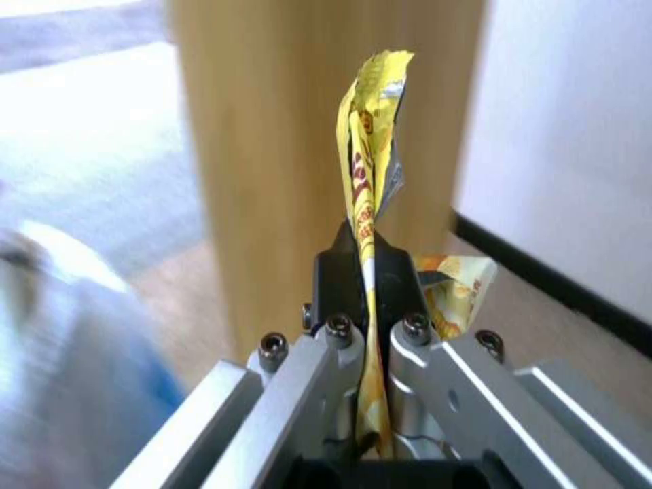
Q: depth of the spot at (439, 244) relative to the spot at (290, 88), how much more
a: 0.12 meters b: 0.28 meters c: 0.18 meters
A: b: 0.28 meters
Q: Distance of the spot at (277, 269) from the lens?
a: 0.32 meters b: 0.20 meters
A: a: 0.32 meters
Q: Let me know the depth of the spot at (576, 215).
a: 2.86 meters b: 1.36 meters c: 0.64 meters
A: c: 0.64 meters
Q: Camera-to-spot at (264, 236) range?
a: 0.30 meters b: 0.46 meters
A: a: 0.30 meters
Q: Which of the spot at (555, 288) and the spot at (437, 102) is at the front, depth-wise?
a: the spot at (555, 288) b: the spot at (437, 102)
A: b: the spot at (437, 102)
